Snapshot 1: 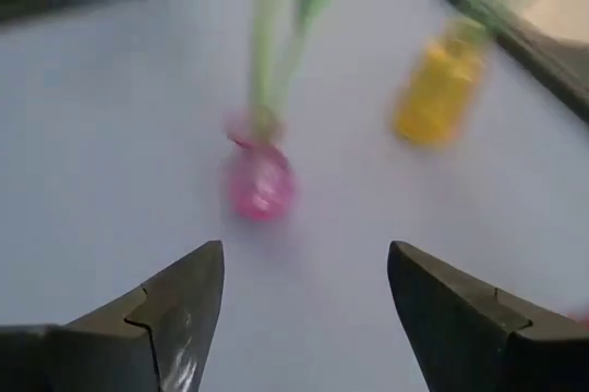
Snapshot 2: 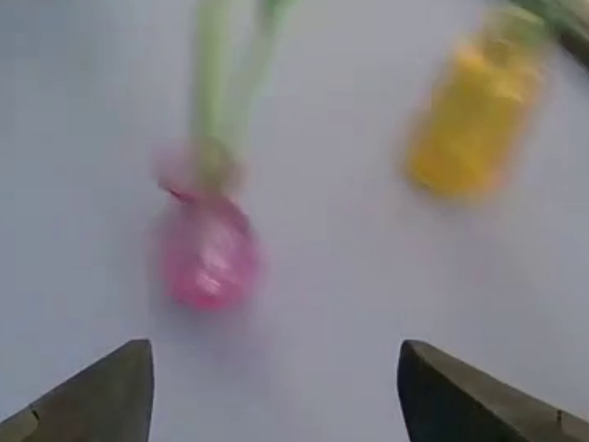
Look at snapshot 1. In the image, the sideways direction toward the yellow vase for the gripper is right.
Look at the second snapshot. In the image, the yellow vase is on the right.
